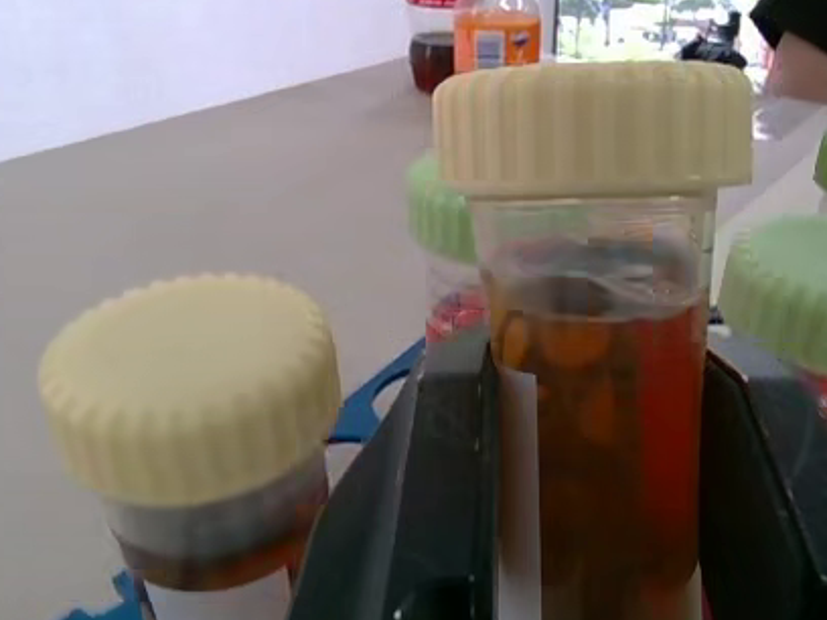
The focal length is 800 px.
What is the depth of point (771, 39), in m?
0.754
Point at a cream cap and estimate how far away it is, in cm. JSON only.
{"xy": [187, 390], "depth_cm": 8.9}
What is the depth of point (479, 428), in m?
0.072
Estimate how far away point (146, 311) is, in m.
0.101
